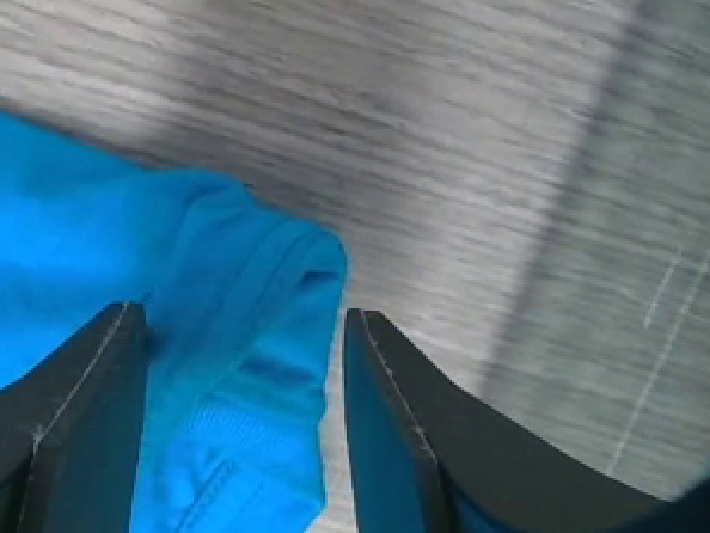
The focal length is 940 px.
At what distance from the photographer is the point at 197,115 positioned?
0.17 meters

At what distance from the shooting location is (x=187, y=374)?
17.2cm

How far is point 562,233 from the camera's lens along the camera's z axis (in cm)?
18.1

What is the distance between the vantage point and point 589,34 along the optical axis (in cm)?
16.8

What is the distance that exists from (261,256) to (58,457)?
0.09 metres

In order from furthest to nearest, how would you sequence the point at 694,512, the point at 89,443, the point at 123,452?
the point at 123,452 → the point at 89,443 → the point at 694,512

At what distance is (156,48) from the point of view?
0.16 metres

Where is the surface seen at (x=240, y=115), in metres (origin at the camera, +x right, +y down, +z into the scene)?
(-0.021, -0.027, 0.168)

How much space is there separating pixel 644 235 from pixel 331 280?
0.198ft

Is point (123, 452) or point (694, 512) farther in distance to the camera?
point (123, 452)

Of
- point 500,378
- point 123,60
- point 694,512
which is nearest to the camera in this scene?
point 694,512

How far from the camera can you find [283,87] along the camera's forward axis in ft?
0.55

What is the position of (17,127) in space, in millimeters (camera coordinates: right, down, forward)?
(-61, -25, 162)

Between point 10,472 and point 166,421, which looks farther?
point 166,421

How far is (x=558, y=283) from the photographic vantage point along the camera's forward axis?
18.4 cm

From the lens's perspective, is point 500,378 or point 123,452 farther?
point 500,378

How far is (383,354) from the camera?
0.12 m

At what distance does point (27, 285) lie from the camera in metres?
0.17

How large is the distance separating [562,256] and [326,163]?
49 millimetres

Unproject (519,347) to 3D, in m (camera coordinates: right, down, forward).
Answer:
(0.032, 0.016, 0.189)

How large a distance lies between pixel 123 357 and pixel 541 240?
3.58 inches
